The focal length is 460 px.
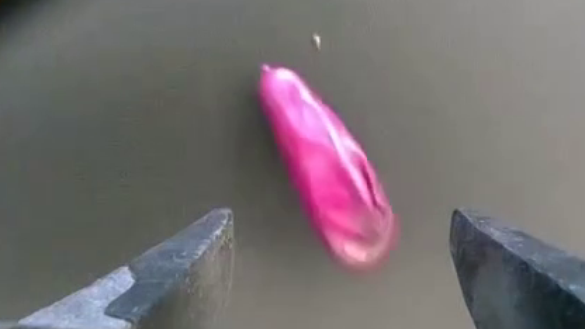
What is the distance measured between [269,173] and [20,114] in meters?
0.069

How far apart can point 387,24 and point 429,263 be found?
2.90 inches

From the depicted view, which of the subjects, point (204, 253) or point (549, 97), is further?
point (549, 97)

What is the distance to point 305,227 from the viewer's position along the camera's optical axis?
5.34 inches

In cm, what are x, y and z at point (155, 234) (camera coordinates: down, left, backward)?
(2.0, 3.9, -13.1)

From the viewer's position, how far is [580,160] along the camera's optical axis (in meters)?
0.143

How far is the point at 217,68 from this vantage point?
0.419 feet

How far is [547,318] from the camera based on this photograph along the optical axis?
6.7cm

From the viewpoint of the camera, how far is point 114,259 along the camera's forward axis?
131 millimetres

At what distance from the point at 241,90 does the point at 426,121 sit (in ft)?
0.184

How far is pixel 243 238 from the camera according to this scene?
13.4 cm

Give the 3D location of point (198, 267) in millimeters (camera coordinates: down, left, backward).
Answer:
(17, 16, -77)

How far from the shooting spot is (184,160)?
13.0 cm

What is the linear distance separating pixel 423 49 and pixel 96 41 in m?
0.093

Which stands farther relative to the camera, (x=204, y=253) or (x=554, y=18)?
(x=554, y=18)

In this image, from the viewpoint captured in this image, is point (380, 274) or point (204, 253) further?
point (380, 274)

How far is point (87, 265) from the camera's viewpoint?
0.427 feet

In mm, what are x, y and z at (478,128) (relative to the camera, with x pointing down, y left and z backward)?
(-11, -57, -138)

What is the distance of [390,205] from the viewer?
137mm

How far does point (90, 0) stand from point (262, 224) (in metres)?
0.078
